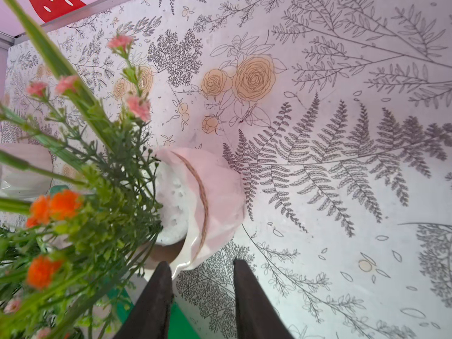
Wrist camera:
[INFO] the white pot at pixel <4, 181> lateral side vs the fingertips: left
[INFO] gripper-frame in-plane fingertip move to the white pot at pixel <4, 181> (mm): left: 308 and down: 86
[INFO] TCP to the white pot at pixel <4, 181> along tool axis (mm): 204
